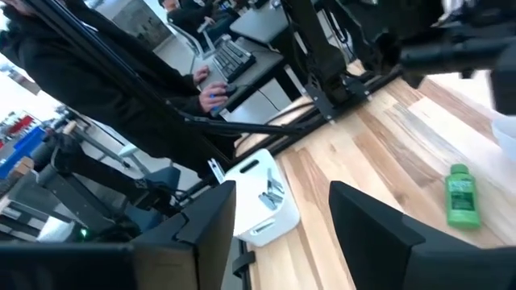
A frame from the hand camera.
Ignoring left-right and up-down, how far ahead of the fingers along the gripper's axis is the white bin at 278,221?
33.9 centimetres
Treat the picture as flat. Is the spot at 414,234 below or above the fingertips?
below
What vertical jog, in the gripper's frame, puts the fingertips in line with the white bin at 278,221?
down by 26.7 centimetres
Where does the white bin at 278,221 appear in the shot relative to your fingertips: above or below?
below
